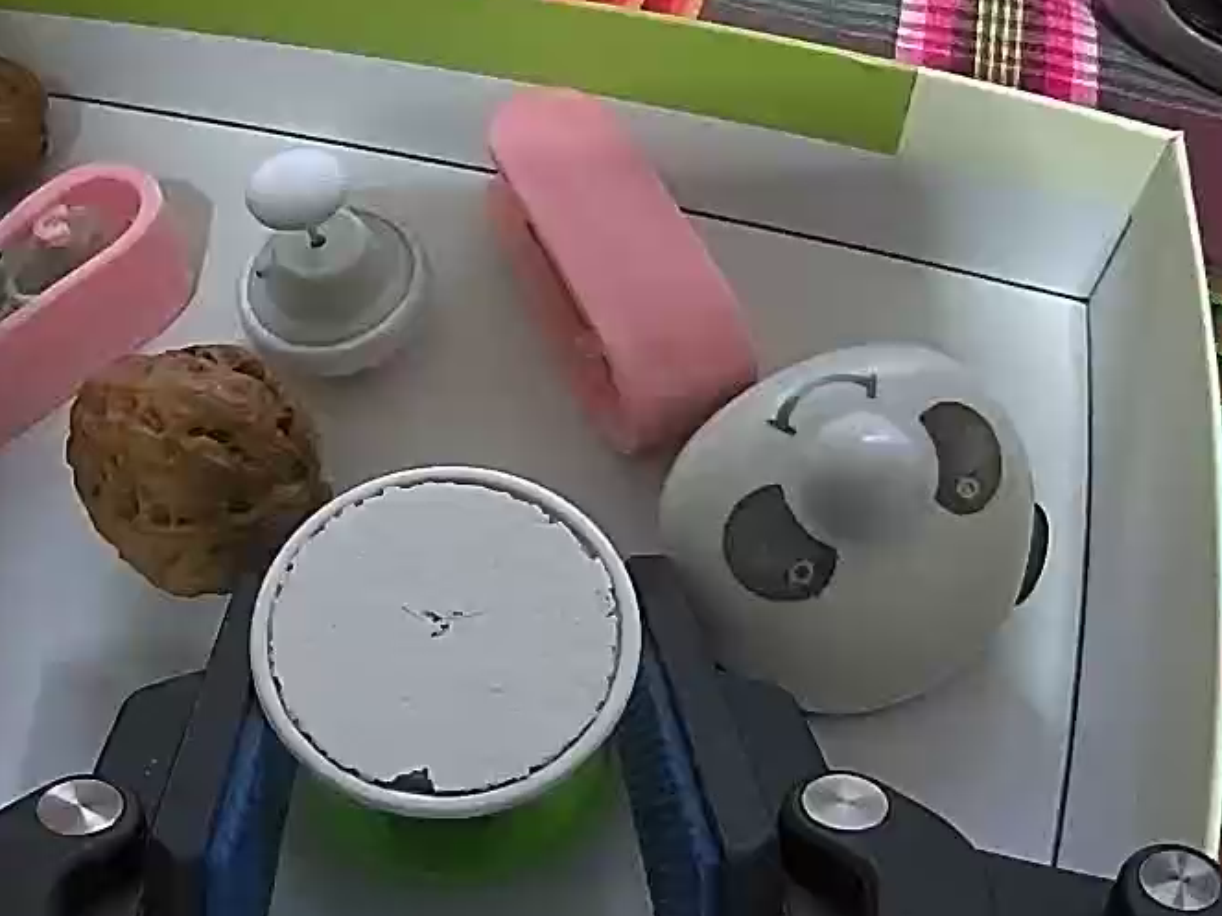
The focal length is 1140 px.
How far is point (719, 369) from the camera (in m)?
0.128
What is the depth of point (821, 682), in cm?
11.1
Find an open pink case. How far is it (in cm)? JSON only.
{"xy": [69, 325], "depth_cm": 14.8}
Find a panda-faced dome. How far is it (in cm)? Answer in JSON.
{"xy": [852, 528], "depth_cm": 11.0}
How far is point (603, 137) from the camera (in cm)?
14.3
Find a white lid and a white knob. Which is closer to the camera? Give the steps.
White lid: pixel (446, 638), depth ≈ 9.4 cm
White knob: pixel (330, 279), depth ≈ 14.1 cm
Depths: 9.4 < 14.1
Answer: white lid
